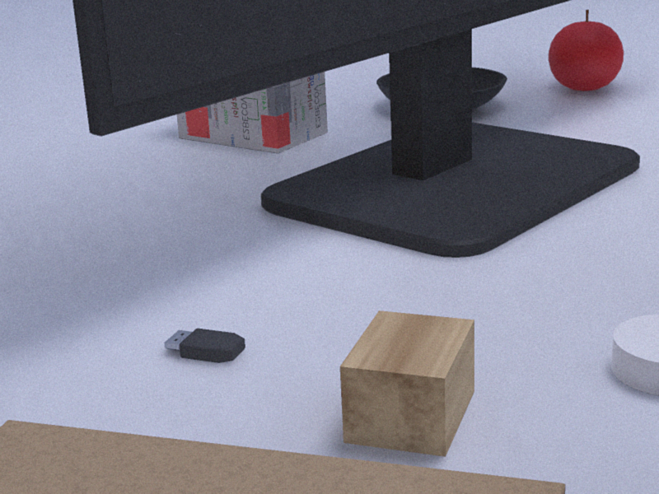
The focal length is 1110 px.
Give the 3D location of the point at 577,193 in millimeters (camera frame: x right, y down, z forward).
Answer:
(151, -33, 677)

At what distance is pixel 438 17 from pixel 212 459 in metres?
0.390

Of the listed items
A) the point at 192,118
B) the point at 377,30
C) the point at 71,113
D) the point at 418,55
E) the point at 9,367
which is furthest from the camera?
the point at 71,113

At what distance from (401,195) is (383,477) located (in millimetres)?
360

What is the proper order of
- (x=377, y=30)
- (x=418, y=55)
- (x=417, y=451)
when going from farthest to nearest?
(x=418, y=55)
(x=377, y=30)
(x=417, y=451)

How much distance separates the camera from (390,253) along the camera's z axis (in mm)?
620

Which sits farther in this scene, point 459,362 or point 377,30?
point 377,30

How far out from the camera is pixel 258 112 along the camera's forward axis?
815mm

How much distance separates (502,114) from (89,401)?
0.513m

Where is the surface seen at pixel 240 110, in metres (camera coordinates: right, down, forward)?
(-0.066, -0.101, 0.824)

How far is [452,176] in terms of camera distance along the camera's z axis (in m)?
0.714

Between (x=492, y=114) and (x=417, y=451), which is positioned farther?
(x=492, y=114)

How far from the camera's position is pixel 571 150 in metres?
0.756

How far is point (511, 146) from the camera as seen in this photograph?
0.770 meters

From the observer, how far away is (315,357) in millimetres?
505

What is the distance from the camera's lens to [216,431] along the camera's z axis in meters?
0.448

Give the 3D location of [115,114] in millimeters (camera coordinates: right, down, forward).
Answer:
(-96, -59, 500)

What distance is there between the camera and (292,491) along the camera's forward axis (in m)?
0.335

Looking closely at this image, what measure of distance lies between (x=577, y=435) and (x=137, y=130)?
0.557m

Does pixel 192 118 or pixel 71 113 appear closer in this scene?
pixel 192 118

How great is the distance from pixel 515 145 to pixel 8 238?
1.131 feet

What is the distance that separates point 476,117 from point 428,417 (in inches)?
19.90

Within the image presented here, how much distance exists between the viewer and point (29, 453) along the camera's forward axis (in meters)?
0.363
